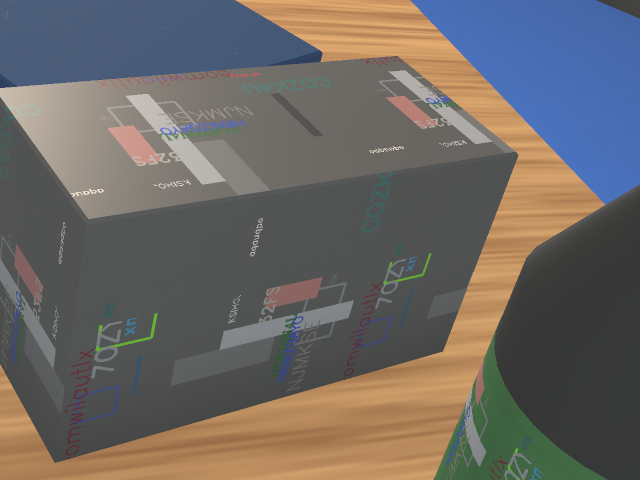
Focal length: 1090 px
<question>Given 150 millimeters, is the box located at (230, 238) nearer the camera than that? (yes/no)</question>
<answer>no</answer>
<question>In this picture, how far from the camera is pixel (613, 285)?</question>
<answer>187 millimeters</answer>
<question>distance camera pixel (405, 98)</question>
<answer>327 millimeters</answer>
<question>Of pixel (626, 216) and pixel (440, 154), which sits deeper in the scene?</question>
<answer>pixel (440, 154)</answer>
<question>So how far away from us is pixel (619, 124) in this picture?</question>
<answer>2341 millimeters</answer>
